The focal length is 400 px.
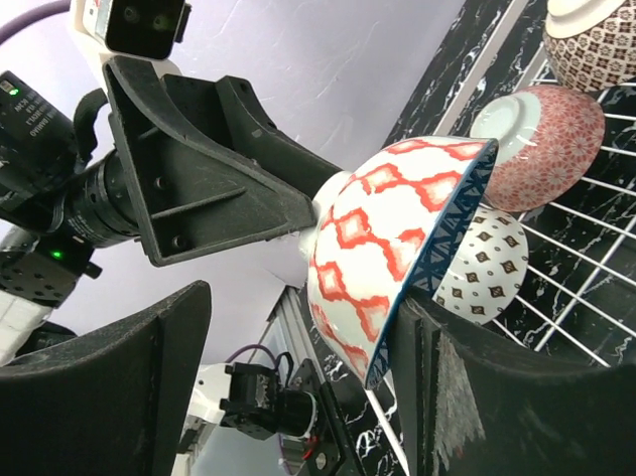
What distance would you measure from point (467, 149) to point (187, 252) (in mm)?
132

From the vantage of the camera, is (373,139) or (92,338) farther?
(373,139)

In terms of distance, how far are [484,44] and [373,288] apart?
580 mm

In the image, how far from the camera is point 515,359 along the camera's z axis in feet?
0.230

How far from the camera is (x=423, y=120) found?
63.9 cm

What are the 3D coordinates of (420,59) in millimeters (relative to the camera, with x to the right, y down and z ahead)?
(184, -319, 708)

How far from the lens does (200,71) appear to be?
64.3 centimetres

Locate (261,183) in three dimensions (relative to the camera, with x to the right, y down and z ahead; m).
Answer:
(-0.025, -0.024, 0.176)

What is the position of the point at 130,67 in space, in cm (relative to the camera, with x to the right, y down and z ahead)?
(-8.9, -8.1, 18.7)

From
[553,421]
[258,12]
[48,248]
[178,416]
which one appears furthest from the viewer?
[258,12]

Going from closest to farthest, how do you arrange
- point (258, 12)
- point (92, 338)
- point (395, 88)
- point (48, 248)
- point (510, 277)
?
point (92, 338), point (48, 248), point (510, 277), point (258, 12), point (395, 88)

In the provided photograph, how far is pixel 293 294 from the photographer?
2.701ft

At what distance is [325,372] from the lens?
609 millimetres

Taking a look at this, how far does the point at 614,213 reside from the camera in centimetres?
32.1

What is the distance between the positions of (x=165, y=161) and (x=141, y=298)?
2.165 ft

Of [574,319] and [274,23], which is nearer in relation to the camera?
[574,319]

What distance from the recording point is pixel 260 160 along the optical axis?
225 mm

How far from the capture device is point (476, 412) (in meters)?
0.068

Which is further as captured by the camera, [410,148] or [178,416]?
[410,148]

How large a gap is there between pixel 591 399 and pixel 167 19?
25.7 cm

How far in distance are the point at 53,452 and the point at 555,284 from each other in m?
0.336

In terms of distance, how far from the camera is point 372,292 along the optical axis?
12.6 cm

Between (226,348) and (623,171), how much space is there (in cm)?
78.1
